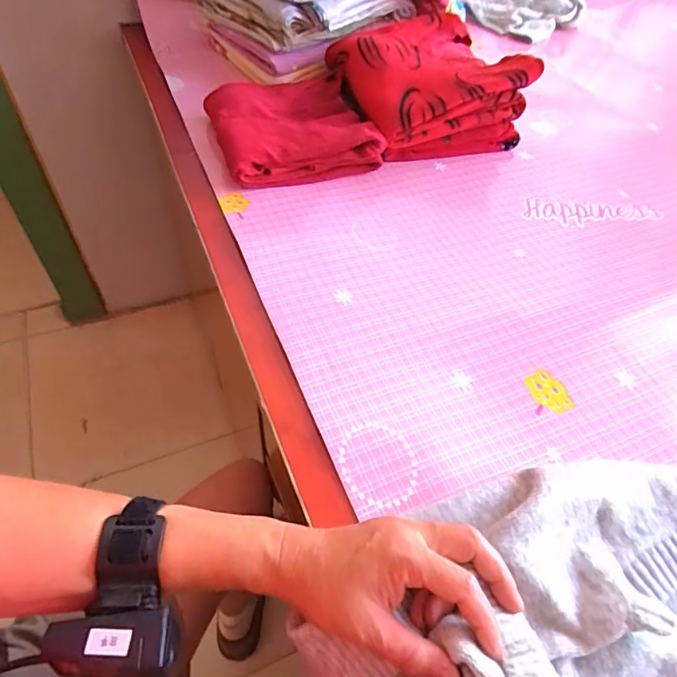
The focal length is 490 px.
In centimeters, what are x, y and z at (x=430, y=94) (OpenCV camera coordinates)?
(12.3, -32.4, 64.2)

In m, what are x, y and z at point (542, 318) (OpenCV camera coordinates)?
(0.215, -0.021, 0.509)

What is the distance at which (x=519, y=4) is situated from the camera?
3.468ft

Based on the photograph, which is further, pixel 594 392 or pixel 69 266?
pixel 69 266

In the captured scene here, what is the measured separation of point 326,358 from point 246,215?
0.235 metres

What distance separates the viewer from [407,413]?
1.412 feet

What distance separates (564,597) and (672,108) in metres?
1.562

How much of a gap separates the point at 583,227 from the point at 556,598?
468mm

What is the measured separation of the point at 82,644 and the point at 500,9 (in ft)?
4.178

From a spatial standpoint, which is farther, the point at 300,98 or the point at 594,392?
the point at 300,98

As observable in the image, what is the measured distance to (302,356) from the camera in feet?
1.520

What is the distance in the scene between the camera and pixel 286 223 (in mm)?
592

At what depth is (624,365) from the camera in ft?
1.575

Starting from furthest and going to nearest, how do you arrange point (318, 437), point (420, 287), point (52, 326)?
point (52, 326), point (420, 287), point (318, 437)

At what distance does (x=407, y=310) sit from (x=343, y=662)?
31.4 cm

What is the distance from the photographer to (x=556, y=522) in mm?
341

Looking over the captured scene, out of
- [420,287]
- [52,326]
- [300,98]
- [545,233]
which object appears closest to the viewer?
[420,287]

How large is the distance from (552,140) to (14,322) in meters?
1.500

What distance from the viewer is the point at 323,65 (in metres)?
0.760

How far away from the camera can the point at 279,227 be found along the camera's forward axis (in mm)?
586

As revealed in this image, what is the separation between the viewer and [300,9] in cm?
70.6

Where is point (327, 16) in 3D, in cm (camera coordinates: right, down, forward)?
(-1.6, -47.7, 71.8)

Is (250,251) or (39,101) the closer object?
(250,251)
